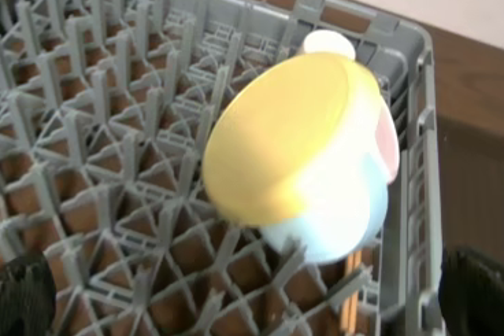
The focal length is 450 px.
the plate near (287, 135) approach depth from fingertips = 25 cm
the plate near (287, 135) left-right relation to gripper = right
